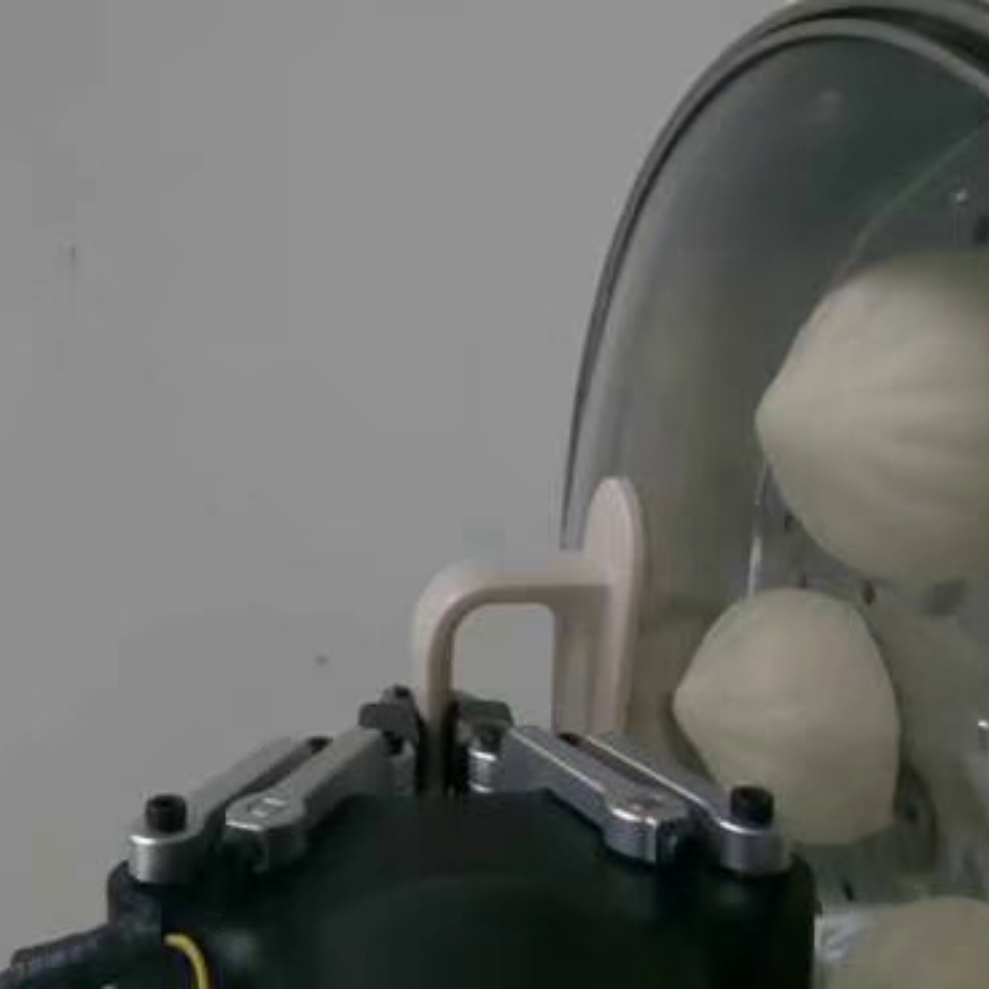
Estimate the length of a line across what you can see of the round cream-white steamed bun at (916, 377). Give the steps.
Physical size ≈ 7.2 cm
Edges: (893, 261), (956, 577)
Apparent size = √((956 - 893)² + (577 - 261)²) = 322 px
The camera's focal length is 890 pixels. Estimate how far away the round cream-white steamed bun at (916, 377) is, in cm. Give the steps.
Depth = focal length · physical size / apparent size = 890 · 7.2 / 322 = 19.9 cm
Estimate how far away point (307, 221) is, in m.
0.49
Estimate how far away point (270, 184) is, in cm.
48.9
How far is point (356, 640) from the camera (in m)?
0.51
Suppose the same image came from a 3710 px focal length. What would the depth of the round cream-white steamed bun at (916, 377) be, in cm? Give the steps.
Depth = focal length · physical size / apparent size = 3710 · 7.2 / 322 = 83.0 cm
